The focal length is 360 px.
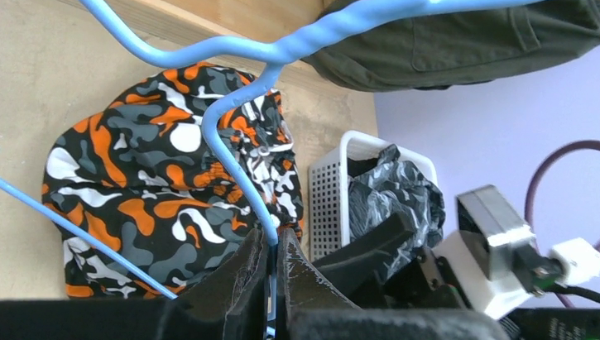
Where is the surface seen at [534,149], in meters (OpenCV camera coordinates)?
(0.440, -0.039, 0.672)

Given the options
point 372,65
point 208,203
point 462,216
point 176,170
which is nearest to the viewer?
point 462,216

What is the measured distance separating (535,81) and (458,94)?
0.461ft

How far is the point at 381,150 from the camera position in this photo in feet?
2.030

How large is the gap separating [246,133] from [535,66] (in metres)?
0.343

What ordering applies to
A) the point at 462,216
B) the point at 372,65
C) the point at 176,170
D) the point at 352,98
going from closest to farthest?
1. the point at 462,216
2. the point at 176,170
3. the point at 372,65
4. the point at 352,98

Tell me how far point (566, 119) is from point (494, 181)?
16.2cm

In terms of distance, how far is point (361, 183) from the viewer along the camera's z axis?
0.560 m

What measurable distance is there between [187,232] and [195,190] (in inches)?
2.77

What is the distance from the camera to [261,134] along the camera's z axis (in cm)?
45.5

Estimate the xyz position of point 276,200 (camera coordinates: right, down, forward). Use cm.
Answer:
(-3.4, 4.3, 50.2)

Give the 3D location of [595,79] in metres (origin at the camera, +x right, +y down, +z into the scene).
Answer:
(0.507, -0.156, 0.616)

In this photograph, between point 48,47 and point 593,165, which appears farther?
point 593,165

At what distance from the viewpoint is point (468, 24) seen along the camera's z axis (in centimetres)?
45.9

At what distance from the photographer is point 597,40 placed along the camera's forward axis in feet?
1.212

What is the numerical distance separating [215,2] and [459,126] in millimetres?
544

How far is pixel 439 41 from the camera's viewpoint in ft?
1.615

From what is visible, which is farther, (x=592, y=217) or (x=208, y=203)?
(x=592, y=217)

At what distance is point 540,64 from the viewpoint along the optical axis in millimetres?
405

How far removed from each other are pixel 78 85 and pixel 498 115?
2.353 feet

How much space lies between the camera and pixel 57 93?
35.5 centimetres

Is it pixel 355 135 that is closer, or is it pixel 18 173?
pixel 18 173

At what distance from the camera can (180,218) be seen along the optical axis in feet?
1.048
